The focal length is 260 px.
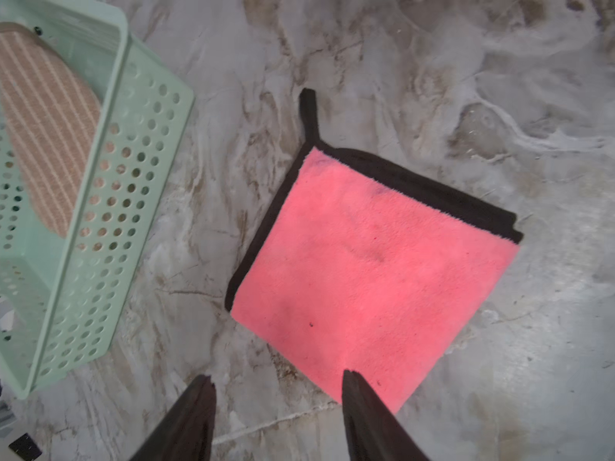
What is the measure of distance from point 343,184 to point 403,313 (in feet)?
0.303

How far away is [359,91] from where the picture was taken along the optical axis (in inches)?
7.90

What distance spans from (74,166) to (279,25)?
24.8 cm

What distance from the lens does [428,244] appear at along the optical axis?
17.5 centimetres

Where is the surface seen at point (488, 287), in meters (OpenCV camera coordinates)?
(0.108, 0.032, 0.168)

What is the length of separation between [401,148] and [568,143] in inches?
3.43

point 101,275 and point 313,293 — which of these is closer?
point 313,293

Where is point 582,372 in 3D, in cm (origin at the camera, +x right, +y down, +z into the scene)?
(15.5, 7.5, 16.2)

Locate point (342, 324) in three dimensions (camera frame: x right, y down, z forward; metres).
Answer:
(0.024, 0.065, 0.191)

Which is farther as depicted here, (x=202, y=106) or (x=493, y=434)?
(x=202, y=106)

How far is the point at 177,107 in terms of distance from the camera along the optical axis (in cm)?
22.9

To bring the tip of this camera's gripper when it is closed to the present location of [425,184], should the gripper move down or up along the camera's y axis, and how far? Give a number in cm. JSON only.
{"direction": "up", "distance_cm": 8.1}

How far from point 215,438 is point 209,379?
0.684 ft

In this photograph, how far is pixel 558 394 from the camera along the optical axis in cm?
16.5

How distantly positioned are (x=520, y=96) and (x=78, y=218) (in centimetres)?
32.0

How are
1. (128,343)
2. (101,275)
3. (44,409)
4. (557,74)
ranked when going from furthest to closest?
(44,409) > (128,343) > (101,275) > (557,74)

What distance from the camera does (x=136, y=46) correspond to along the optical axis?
0.176 metres

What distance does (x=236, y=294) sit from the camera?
0.223 m

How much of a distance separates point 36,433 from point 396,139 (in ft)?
1.946

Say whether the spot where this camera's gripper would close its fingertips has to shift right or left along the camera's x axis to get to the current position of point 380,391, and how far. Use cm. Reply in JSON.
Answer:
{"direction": "right", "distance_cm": 5.9}

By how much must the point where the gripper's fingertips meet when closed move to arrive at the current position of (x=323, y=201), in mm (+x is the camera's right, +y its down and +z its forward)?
(21, -72, 103)

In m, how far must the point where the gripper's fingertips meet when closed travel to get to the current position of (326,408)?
0.138

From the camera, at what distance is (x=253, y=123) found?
0.227 meters

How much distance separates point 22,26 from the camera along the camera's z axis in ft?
0.761

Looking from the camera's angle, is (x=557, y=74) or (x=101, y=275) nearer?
(x=557, y=74)

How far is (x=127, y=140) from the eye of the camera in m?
0.197

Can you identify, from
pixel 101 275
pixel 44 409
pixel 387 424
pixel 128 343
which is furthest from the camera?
pixel 44 409
